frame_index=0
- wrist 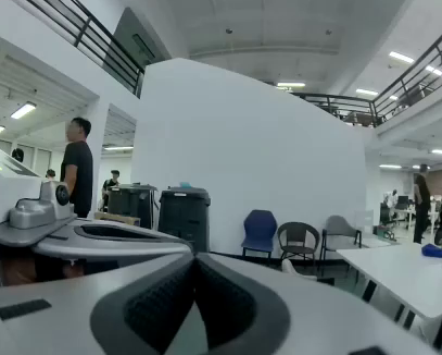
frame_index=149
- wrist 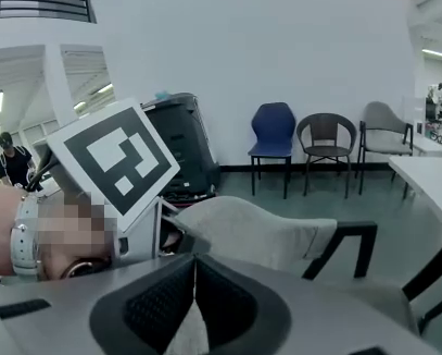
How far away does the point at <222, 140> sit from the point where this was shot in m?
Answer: Looks like 2.05 m.
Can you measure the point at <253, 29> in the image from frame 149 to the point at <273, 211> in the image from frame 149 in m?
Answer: I'd say 1.82 m.
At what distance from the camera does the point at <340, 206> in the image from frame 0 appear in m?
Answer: Looks like 2.25 m.
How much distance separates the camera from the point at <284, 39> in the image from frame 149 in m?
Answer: About 1.34 m.
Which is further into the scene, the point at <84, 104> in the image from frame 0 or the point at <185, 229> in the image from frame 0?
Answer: It's the point at <84, 104> in the image from frame 0.
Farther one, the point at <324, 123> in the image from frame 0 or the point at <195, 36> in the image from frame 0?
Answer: The point at <195, 36> in the image from frame 0.
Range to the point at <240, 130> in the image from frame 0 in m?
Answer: The camera is 2.55 m from the point at <240, 130> in the image from frame 0.
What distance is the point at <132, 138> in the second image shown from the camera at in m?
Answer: Around 0.09 m.
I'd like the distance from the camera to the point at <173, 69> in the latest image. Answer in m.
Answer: About 1.76 m from the camera.
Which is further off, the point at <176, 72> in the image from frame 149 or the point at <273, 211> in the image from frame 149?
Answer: The point at <176, 72> in the image from frame 149 is further.
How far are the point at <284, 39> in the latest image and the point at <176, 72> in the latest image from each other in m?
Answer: 1.30 m or so.
